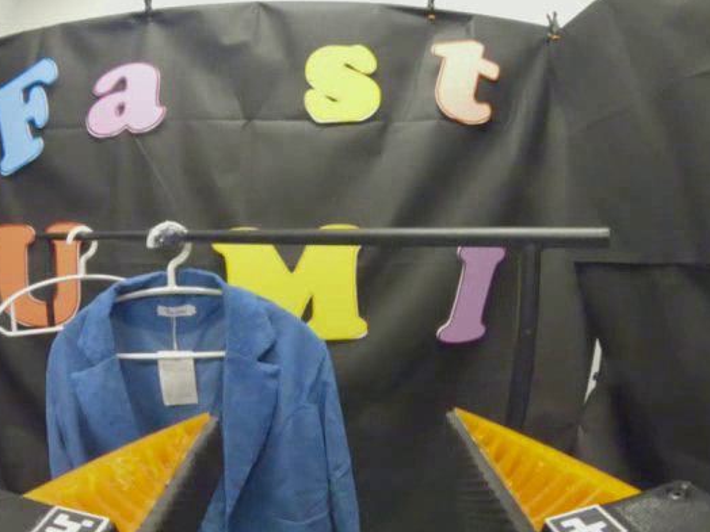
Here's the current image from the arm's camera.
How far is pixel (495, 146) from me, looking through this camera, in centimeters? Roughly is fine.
110 cm
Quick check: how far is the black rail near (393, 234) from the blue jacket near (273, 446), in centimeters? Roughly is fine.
38 cm
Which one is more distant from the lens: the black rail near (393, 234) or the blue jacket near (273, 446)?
the blue jacket
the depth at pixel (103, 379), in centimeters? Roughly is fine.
49 cm
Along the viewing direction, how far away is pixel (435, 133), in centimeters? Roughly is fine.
108 cm
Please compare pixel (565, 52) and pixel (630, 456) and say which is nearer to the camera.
pixel (630, 456)
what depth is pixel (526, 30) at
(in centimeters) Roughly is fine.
112 cm
